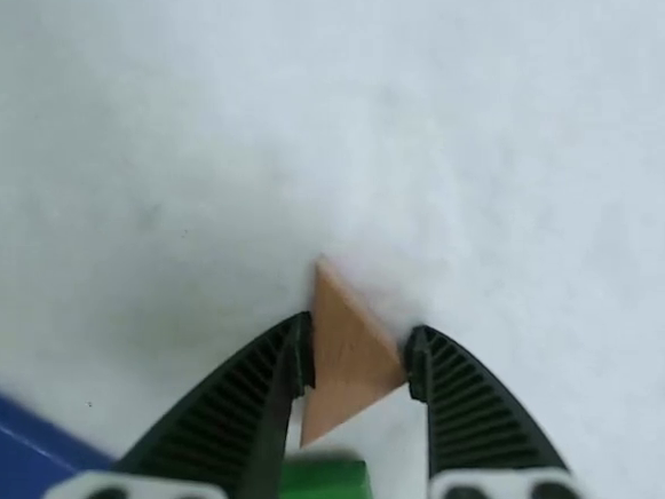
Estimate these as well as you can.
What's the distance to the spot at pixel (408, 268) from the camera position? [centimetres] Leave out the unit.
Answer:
13
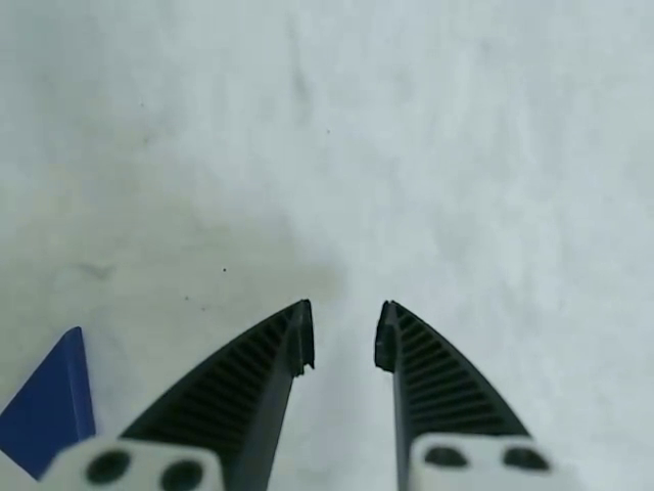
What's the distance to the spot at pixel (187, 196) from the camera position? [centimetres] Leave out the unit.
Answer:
14
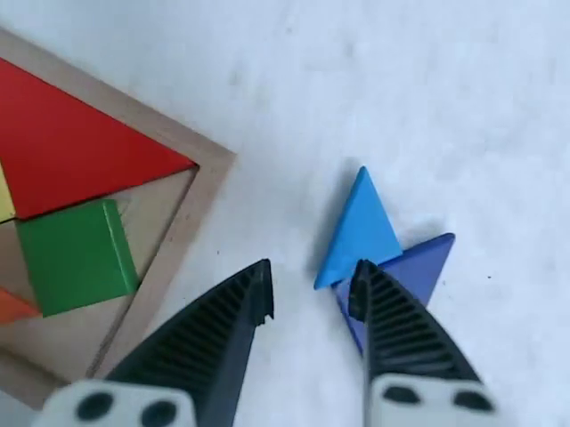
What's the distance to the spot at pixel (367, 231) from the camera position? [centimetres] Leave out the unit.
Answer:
14
